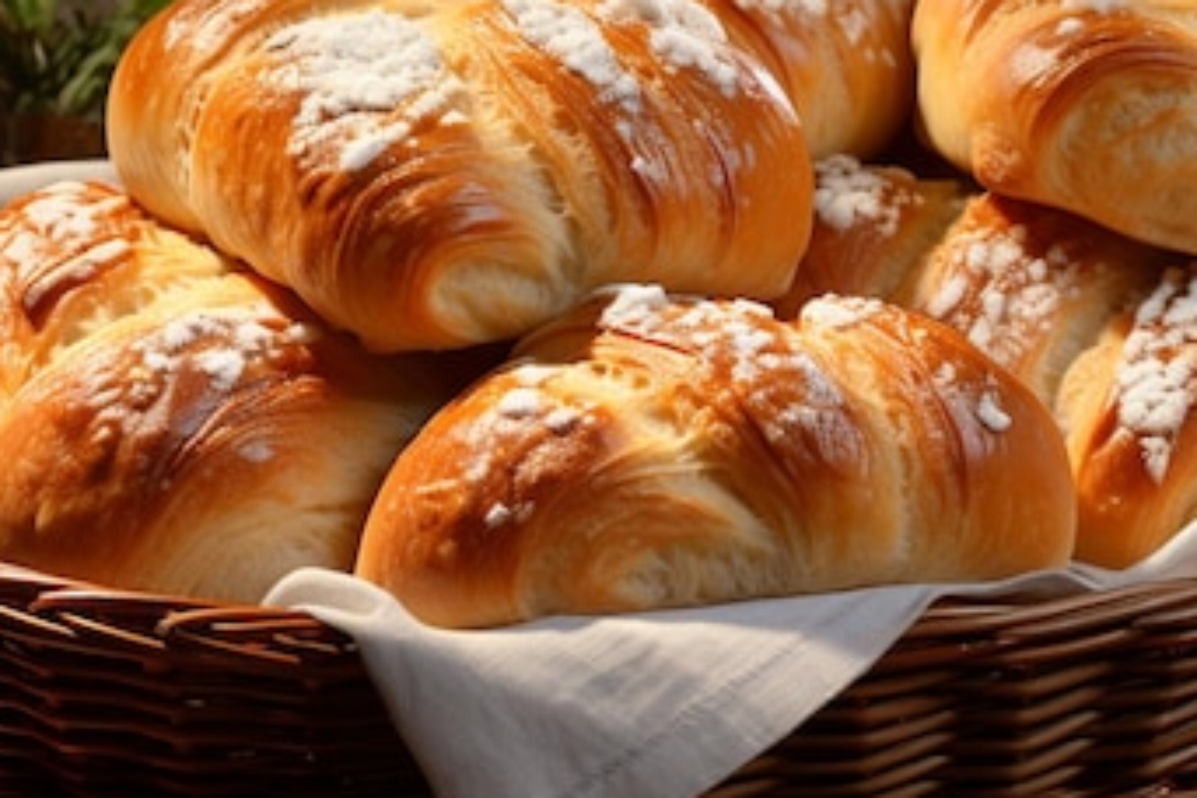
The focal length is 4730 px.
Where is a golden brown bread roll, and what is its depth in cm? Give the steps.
Pixel: (715, 467)
Endpoints: (372, 509), (1051, 432)
Apparent span = √((1051 − 372)² + (509 − 432)²) = 683 px
Physical span ≈ 14.0 cm
Distance = focal length × physical span ÷ apparent span = 4730 × 14.0 ÷ 683 = 97.0 cm
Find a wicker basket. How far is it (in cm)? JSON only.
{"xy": [820, 789], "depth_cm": 97.9}
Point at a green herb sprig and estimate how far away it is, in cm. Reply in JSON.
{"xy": [71, 12], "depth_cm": 127.6}
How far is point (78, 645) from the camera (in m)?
0.97
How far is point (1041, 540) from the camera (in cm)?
98.9
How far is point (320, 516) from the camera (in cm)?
100.6
